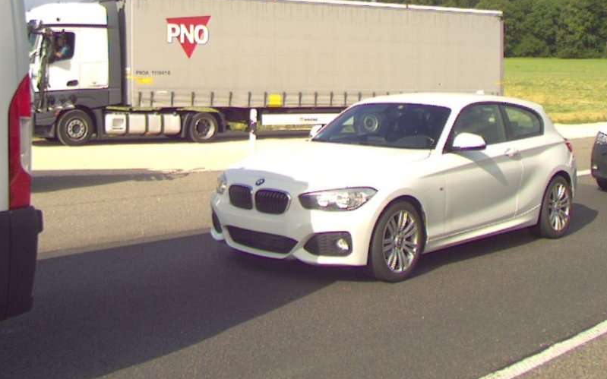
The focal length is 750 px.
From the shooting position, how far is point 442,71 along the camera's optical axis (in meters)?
25.1

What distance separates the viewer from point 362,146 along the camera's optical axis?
648 centimetres

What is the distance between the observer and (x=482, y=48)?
2594 centimetres

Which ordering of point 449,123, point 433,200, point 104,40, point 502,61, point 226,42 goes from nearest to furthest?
point 433,200 → point 449,123 → point 104,40 → point 226,42 → point 502,61

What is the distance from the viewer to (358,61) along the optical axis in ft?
76.3

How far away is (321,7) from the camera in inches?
881

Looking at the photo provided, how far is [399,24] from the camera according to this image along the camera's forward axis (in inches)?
945

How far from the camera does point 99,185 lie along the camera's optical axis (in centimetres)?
1103

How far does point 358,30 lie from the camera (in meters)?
23.1

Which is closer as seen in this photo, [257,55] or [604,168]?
[604,168]

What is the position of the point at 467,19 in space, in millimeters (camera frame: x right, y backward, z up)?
(5420, -25500, 5484)

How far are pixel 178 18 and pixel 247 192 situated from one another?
48.3ft

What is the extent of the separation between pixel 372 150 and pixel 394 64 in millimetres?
18128

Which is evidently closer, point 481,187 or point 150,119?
point 481,187

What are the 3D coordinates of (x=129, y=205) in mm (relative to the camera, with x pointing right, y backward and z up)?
(-2120, -9104, -193)

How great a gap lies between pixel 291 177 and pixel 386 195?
73 centimetres

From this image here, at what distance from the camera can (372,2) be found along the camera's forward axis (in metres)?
23.3

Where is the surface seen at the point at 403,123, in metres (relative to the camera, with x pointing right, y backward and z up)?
(1.05, -8.16, 0.68)

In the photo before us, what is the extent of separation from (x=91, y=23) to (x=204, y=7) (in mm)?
3272

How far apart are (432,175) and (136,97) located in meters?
14.5

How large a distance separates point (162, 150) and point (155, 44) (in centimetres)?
370

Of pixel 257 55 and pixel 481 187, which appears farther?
pixel 257 55

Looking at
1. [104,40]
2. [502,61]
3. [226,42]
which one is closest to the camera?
[104,40]
